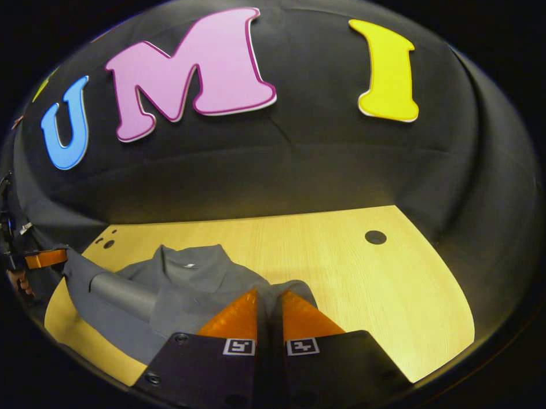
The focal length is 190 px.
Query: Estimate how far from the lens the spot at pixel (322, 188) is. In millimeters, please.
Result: Around 434 millimeters.
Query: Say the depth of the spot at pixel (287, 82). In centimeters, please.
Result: Roughly 26.1 centimeters.
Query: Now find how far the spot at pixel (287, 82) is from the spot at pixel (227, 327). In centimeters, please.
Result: roughly 37.2 centimeters
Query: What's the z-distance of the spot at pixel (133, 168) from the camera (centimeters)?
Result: Approximately 35.7 centimeters.
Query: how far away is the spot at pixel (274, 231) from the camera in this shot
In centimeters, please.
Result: About 44.8 centimeters from the camera.
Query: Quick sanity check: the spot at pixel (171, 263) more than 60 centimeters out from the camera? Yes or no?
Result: no
